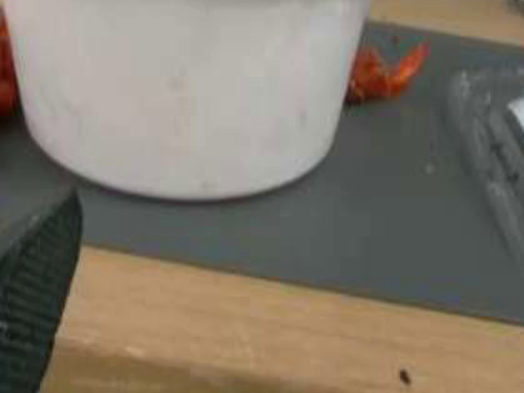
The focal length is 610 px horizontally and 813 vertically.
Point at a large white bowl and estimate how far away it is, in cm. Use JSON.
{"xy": [186, 24], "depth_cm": 26.2}
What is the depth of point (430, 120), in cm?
43.6
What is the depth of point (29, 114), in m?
0.32
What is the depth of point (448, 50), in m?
0.58
